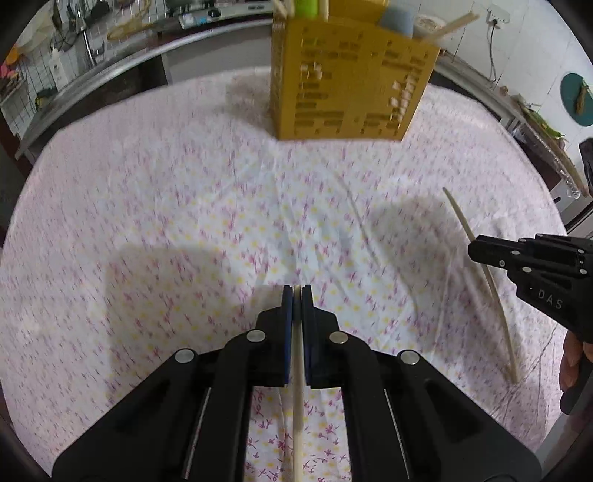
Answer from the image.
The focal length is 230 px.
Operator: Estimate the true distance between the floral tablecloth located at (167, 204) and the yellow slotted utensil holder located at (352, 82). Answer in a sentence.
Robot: The actual distance between the floral tablecloth located at (167, 204) and the yellow slotted utensil holder located at (352, 82) is close to 7.6 in.
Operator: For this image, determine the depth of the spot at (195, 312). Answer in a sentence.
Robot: The range from the camera to the spot at (195, 312) is 5.3 in.
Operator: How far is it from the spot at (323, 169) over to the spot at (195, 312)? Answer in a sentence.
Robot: Taking depth into account, the spot at (323, 169) and the spot at (195, 312) are 6.2 in apart.
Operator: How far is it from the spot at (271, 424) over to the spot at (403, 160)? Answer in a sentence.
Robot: Taking depth into account, the spot at (271, 424) and the spot at (403, 160) are 10.4 in apart.
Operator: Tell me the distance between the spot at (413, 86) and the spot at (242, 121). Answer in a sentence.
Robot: The 3D distance between the spot at (413, 86) and the spot at (242, 121) comes to 7.4 in.
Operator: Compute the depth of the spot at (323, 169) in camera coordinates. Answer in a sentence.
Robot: The spot at (323, 169) lies at roughly 7.9 in from the camera.
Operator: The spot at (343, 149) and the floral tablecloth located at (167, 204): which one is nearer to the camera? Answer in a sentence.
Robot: When the spot at (343, 149) and the floral tablecloth located at (167, 204) are compared by distance to the camera, the closer is the floral tablecloth located at (167, 204).
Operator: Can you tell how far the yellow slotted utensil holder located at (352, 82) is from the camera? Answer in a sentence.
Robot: The yellow slotted utensil holder located at (352, 82) lies at roughly 6.6 in from the camera.
